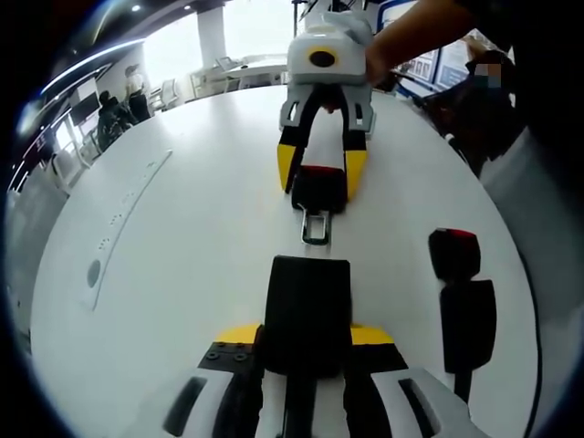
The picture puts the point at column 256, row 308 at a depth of 130 mm.
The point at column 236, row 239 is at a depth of 164 mm.
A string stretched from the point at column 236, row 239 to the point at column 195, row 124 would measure 363 mm.
